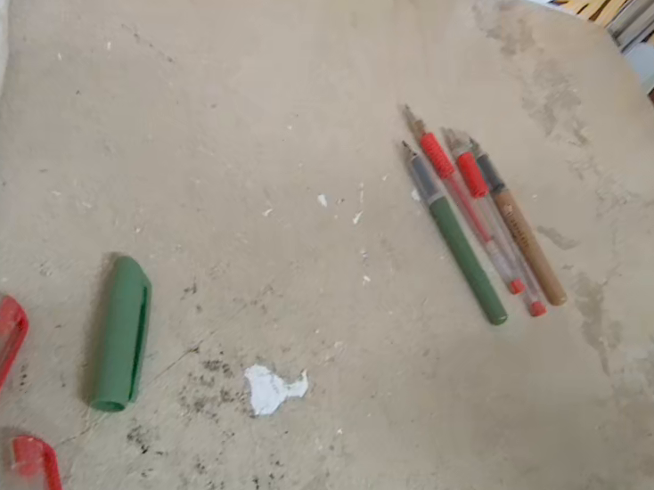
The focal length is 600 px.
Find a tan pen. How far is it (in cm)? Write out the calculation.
Position in the image: (514, 219)
Edge pixels: (472, 140), (560, 305)
Apparent span = √((560 − 472)² + (305 − 140)²) = 187 px
Real span ≈ 12.3 cm
Distance = focal length × real span ÷ apparent span = 600 × 12.3 ÷ 187 = 39.5 cm
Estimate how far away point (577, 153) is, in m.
0.51
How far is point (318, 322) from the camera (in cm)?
29.0
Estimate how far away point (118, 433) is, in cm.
22.0
